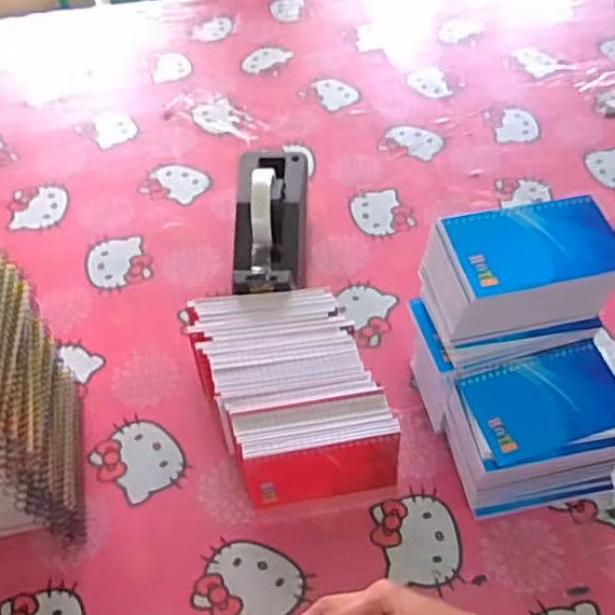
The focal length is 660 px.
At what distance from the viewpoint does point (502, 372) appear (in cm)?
55.7

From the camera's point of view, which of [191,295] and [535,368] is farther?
[191,295]

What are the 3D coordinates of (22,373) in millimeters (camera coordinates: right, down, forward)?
(-204, 48, 475)

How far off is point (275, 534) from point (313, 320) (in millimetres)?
192

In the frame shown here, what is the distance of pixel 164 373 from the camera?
0.67 metres

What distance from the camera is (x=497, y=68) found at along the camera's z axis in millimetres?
1003

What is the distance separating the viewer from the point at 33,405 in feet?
1.60

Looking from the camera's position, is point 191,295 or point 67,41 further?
point 67,41

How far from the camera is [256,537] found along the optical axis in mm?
567

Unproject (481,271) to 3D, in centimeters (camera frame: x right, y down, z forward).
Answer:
(13.1, -2.7, 49.3)

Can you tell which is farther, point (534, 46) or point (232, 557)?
point (534, 46)

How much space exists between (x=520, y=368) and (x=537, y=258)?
0.349ft

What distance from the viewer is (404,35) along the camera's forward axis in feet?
3.48

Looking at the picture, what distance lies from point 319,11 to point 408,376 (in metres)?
0.74

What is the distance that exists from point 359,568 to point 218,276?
1.170 feet

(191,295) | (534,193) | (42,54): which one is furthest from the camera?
(42,54)

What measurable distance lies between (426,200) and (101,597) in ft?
1.87

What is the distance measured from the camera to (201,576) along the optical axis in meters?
0.55

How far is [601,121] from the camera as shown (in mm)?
920

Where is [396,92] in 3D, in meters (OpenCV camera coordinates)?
(0.130, -0.313, 0.968)

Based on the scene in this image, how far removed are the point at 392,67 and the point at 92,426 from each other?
688mm

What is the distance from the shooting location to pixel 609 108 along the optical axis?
0.93 meters

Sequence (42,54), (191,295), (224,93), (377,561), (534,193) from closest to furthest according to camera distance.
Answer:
(377,561)
(191,295)
(534,193)
(224,93)
(42,54)
